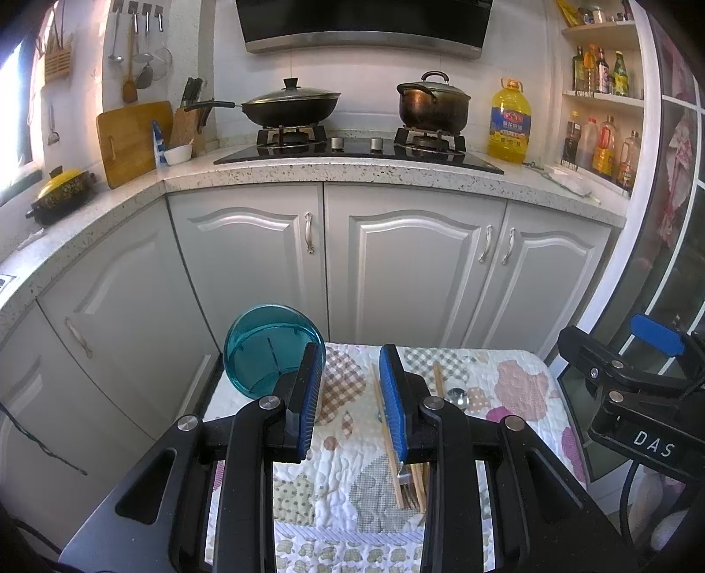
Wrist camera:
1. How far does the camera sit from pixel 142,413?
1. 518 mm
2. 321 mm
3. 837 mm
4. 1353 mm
1
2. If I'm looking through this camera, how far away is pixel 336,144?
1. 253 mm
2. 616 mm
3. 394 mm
2
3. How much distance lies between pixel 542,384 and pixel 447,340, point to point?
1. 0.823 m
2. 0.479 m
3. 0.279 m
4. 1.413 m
2
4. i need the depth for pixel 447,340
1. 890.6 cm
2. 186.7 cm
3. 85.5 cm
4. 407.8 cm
3
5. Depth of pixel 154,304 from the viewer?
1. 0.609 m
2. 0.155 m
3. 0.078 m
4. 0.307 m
1
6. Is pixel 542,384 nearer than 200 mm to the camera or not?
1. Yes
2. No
2
